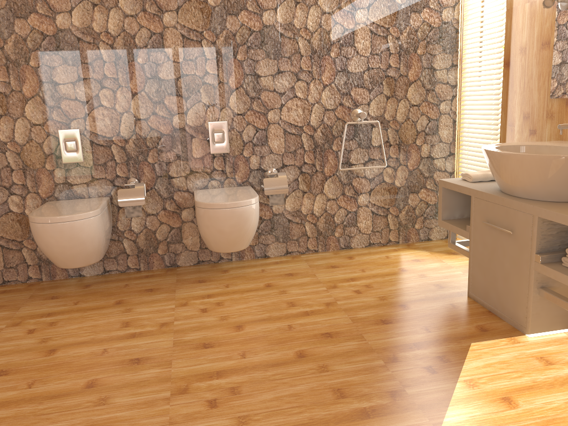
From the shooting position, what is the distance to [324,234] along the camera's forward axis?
133 inches

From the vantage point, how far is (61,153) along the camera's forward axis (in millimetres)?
2934

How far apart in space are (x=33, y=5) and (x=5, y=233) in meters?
1.34

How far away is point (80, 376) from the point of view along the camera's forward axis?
1.96 m

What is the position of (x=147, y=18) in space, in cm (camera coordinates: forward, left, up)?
(288, 80, 114)

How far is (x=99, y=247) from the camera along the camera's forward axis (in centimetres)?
277

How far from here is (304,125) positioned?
319 cm

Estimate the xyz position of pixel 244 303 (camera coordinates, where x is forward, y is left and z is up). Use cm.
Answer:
(261, 21, -48)

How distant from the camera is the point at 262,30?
3022 mm

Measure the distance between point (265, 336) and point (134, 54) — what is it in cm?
183

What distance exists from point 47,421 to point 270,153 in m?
2.00

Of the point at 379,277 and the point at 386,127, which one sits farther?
the point at 386,127

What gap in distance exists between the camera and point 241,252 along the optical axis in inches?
129

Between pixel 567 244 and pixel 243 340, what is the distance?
4.71 ft

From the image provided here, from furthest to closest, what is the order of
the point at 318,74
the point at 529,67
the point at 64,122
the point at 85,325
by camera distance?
the point at 318,74
the point at 64,122
the point at 529,67
the point at 85,325

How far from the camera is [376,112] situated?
3269 mm

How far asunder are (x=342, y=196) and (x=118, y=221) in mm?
1466

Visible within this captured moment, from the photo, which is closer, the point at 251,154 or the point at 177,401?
the point at 177,401

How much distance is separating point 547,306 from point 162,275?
2145 millimetres

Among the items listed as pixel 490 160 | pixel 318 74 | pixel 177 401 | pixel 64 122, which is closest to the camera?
pixel 177 401

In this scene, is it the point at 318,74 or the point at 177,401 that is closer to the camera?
the point at 177,401

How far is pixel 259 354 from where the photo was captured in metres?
2.07

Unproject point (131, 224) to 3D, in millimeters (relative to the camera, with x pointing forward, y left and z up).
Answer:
(3111, 963, -75)
